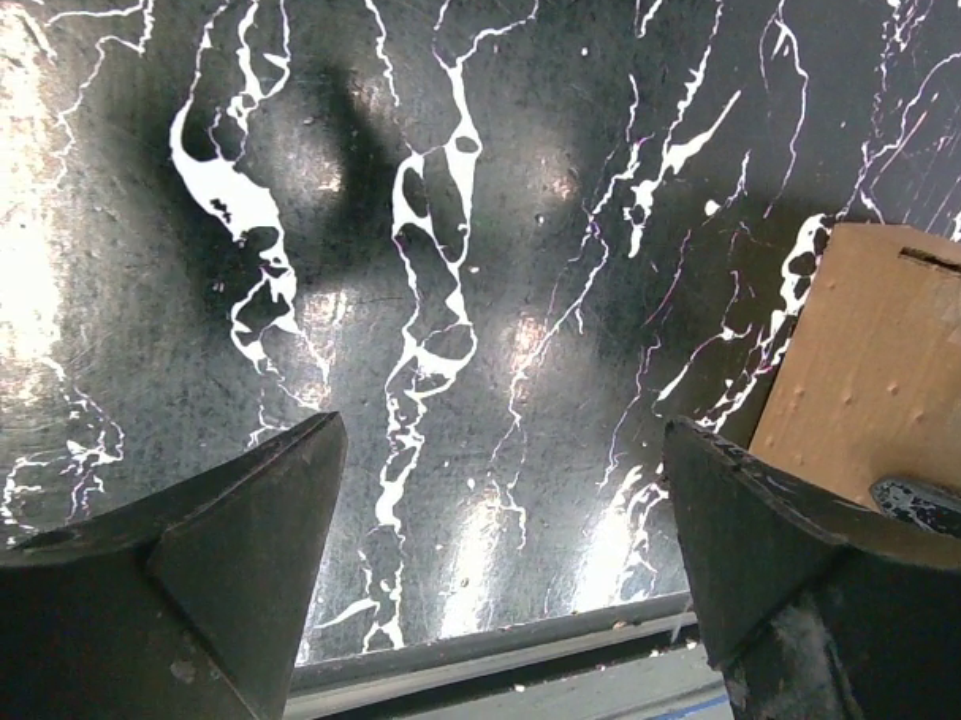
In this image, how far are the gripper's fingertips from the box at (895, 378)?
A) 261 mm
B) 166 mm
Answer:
B
